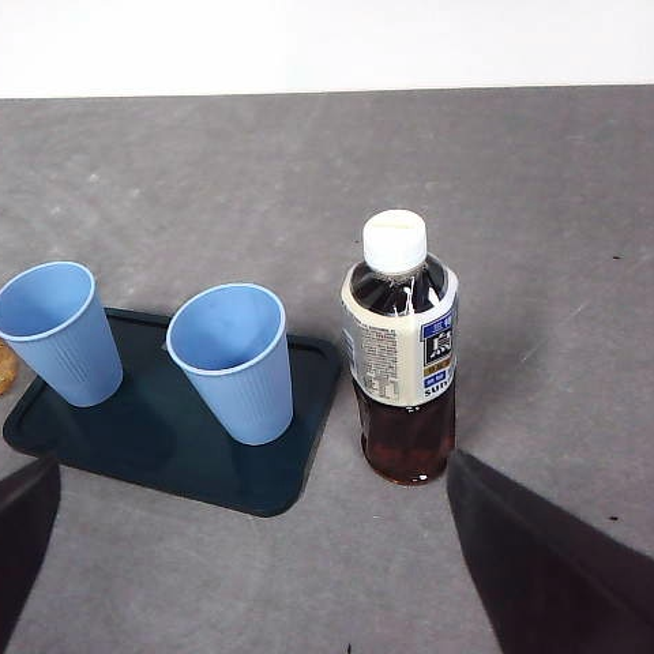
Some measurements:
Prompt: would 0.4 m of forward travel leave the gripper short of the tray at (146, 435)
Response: No

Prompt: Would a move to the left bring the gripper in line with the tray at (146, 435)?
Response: Yes

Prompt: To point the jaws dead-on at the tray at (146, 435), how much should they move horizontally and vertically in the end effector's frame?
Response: Left by 0.087 m and down by 0.192 m

